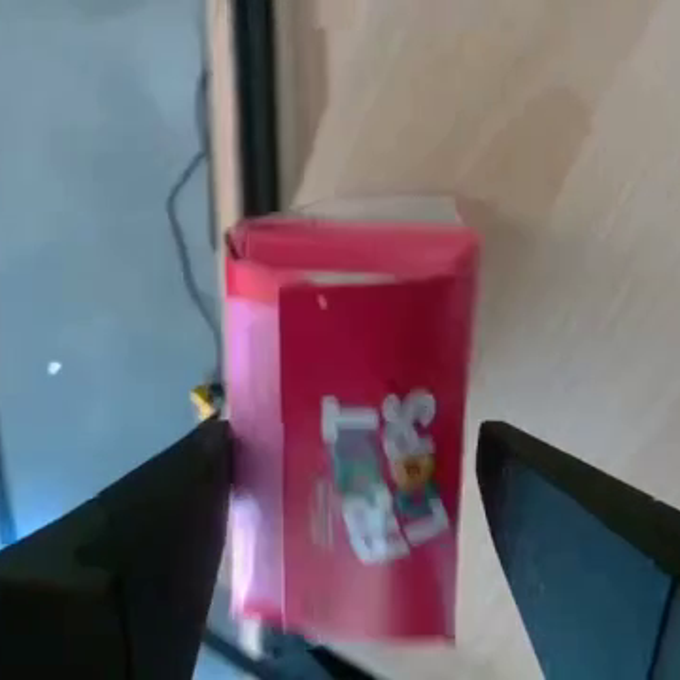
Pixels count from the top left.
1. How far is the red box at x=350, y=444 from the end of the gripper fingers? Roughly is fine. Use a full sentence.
Distance from the claw tips to the red box at x=350, y=444 is estimated at 2 cm.
